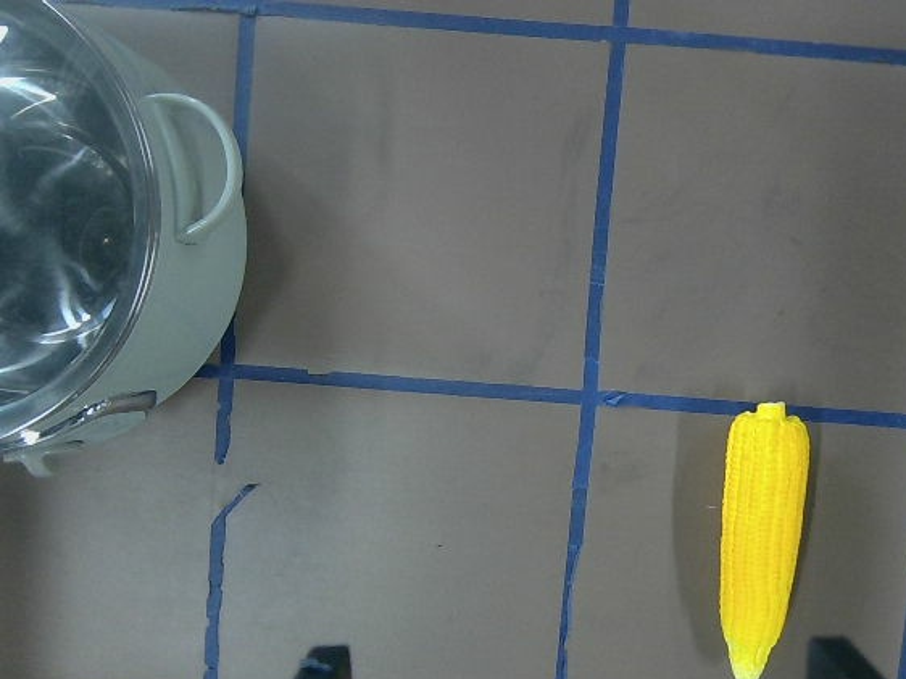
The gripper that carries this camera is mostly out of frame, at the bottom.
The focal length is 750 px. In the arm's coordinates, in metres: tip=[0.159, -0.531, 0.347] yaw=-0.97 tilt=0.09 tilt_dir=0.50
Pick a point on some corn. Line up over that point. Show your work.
Corn: pixel (768, 442)
Going straight down, the gripper lands at: (537, 470)
Error right in the picture ≈ 0.140 m
Error up in the picture ≈ 0.019 m
Picture right, in the arm's axes = (cos(yaw), sin(yaw)) = (cos(-0.97), sin(-0.97)) = (0.565, -0.825)
Picture up, in the arm's axes = (-sin(yaw), cos(yaw)) = (0.825, 0.565)
Move = error right * picture right + error up * picture up = 0.140 * (0.565, -0.825) + 0.019 * (0.825, 0.565) = (0.095, -0.105) m
Target = tip + move = (0.159, -0.531) + (0.095, -0.105) = (0.254, -0.636) m
Length of the move = sqrt(0.095^2 + (-0.105)^2) = 0.142 m
Lined up before moving (within 0.02 m)? 0.142 >= 0.02, so no
